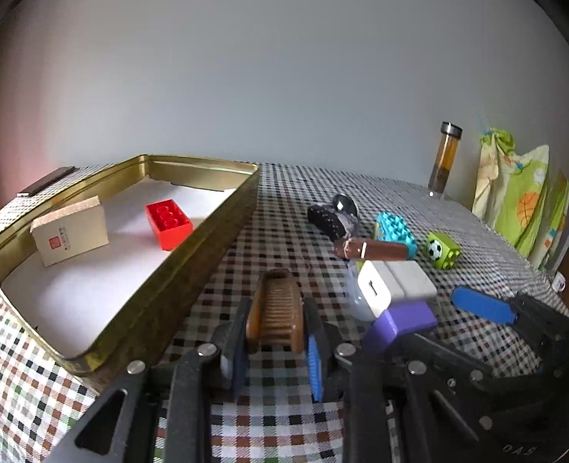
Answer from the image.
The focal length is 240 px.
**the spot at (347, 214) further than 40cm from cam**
no

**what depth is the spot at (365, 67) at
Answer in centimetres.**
42.8cm

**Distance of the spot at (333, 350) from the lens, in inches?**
3.0in

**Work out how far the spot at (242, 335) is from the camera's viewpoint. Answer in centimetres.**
8.5cm

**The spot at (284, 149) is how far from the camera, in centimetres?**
51.0cm

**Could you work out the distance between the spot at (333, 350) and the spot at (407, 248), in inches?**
4.8in

